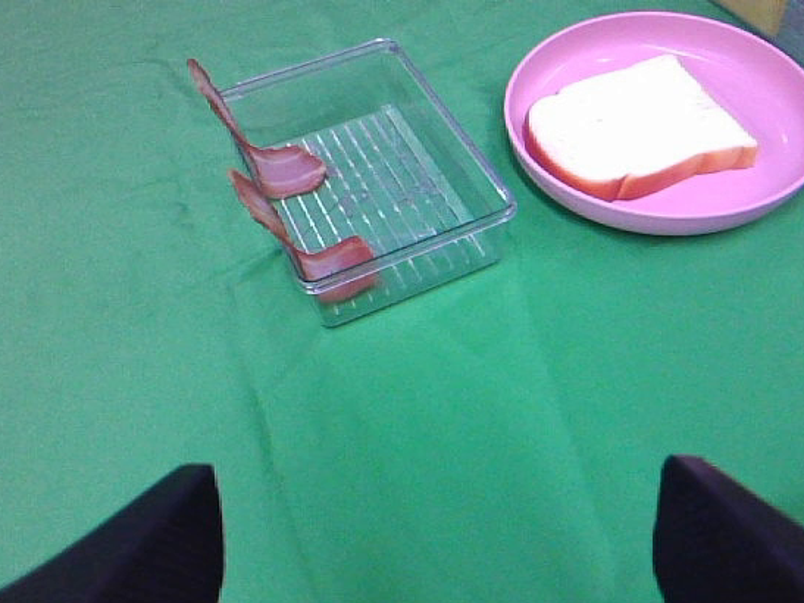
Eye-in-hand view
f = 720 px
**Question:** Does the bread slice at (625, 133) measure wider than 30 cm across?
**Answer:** no

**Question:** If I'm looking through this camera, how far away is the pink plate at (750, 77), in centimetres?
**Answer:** Depth: 52.5 cm.

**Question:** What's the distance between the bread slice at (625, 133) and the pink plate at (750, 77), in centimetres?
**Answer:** The distance is about 12.4 cm.

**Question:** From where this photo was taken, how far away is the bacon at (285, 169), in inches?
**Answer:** About 19.7 in.

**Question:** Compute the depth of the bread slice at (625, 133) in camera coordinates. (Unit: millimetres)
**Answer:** Around 477 mm.

